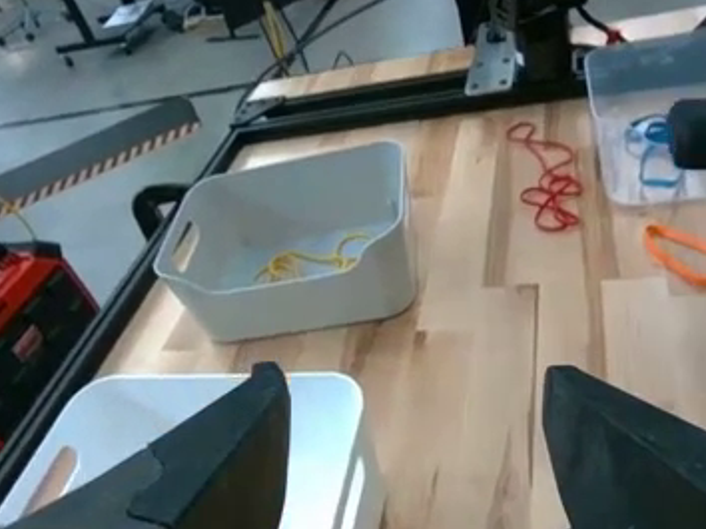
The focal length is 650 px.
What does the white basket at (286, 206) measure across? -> 19.8 cm
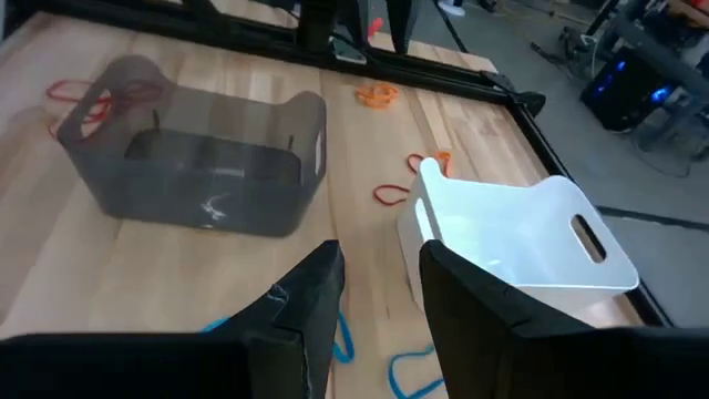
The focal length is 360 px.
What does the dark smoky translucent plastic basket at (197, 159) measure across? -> 19.4 cm
